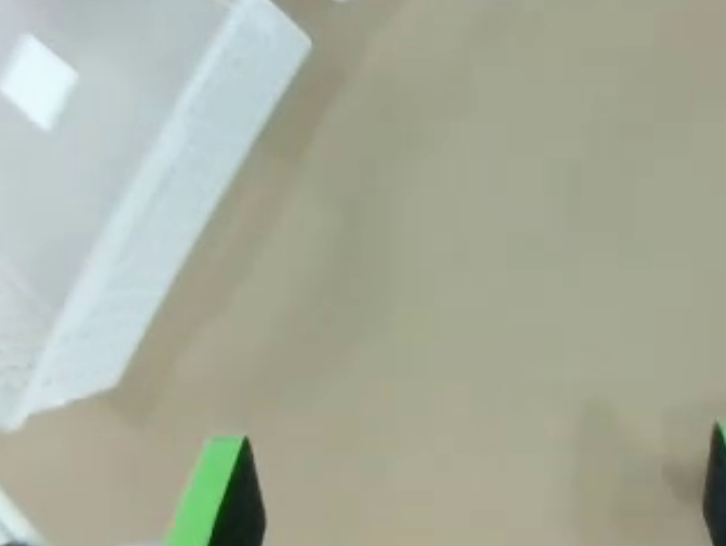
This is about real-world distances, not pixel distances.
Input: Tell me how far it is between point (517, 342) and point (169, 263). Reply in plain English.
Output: It comes to 159 mm.
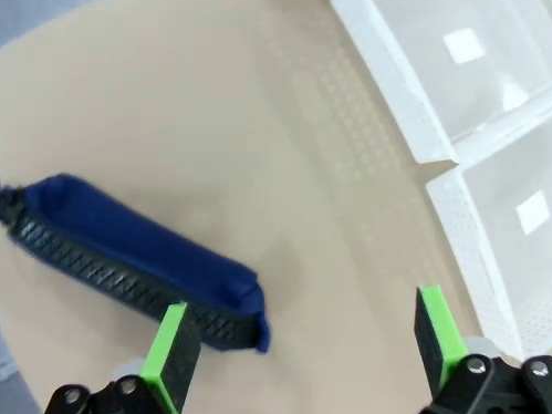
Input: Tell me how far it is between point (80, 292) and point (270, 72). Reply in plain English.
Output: It comes to 267 mm.
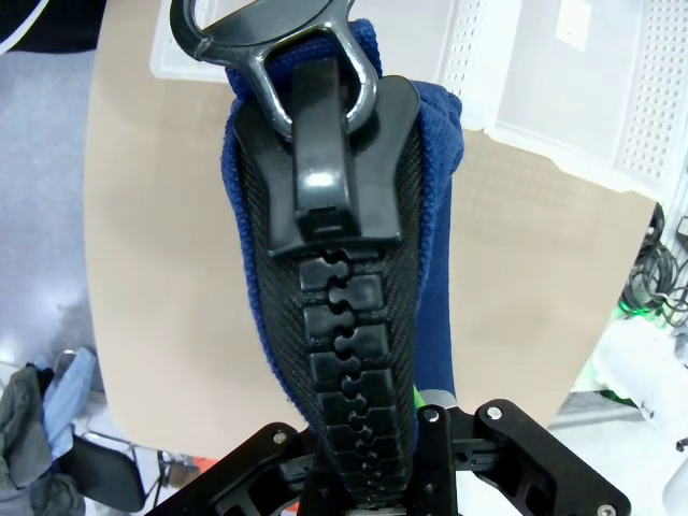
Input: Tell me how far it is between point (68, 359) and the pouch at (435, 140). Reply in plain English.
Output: It comes to 1802 mm.
